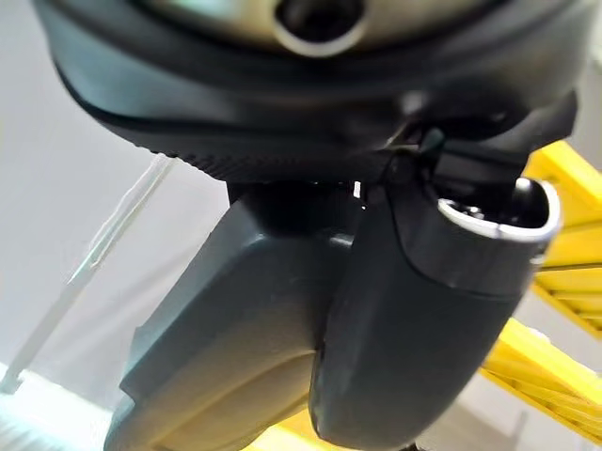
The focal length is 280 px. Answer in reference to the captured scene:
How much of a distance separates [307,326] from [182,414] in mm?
74

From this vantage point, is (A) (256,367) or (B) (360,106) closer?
(B) (360,106)

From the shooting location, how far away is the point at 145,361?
0.345ft

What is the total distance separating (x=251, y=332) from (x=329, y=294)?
0.028 metres

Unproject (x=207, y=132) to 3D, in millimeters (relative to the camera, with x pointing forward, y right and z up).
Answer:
(55, -20, 20)

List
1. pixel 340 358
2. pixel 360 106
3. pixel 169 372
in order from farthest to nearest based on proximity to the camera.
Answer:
1. pixel 169 372
2. pixel 340 358
3. pixel 360 106

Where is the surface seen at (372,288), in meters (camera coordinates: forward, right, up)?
(0.063, 0.013, -0.011)

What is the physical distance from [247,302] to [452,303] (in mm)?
54

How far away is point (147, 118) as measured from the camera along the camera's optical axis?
55 mm

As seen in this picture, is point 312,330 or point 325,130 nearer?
point 325,130

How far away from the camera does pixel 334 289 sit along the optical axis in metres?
0.079

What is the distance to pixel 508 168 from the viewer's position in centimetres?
5.5

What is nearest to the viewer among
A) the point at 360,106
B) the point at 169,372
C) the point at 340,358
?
the point at 360,106

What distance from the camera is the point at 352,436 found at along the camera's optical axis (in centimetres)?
8.1

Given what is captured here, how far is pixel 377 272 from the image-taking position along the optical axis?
0.062 meters

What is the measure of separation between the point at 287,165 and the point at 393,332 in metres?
0.046

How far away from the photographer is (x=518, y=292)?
0.059 metres

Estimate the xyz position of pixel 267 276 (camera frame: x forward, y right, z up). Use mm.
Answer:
(78, -13, -11)

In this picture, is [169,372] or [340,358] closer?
[340,358]

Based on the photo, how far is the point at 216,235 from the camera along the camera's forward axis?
90mm

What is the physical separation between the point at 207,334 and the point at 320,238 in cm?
5.0

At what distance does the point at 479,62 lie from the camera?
0.141 ft
